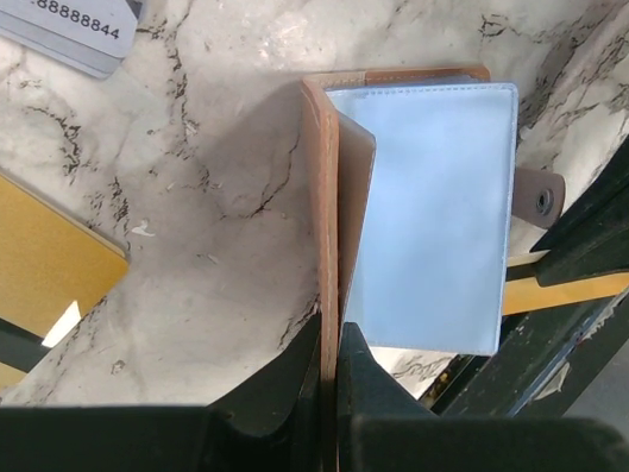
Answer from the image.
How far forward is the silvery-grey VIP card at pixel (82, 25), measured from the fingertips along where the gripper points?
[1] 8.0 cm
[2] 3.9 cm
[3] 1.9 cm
[2] 3.9 cm

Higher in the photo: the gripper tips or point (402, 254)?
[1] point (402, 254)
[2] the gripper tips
[1] point (402, 254)

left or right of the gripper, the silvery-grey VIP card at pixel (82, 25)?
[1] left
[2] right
[1] left

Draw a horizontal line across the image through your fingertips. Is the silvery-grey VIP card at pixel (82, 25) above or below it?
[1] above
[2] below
[1] above

